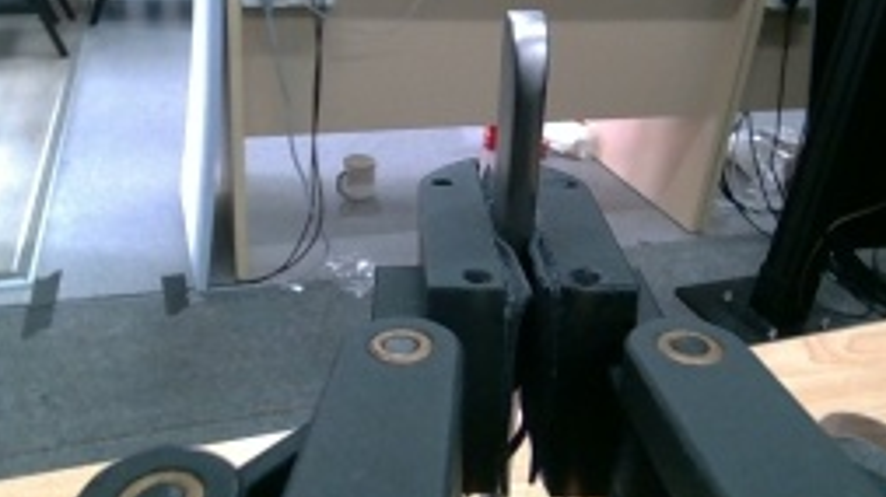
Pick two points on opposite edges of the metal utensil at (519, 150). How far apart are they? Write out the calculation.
True size ~ 2.8 cm
Opposite edges: (514, 249), (528, 12)
Size in pixels = sqrt((528 - 514)**2 + (249 - 12)**2) = 237 px
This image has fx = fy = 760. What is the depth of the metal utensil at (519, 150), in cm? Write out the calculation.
Distance from the camera = focal length * true size / size in pixels = 760 * 2.8 / 237 = 9.0 cm
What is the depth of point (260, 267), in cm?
165.7
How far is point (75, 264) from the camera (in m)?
1.64
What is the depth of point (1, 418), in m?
1.22
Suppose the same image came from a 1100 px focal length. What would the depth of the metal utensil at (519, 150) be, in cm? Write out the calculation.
Distance from the camera = focal length * true size / size in pixels = 1100 * 2.8 / 237 = 13.0 cm
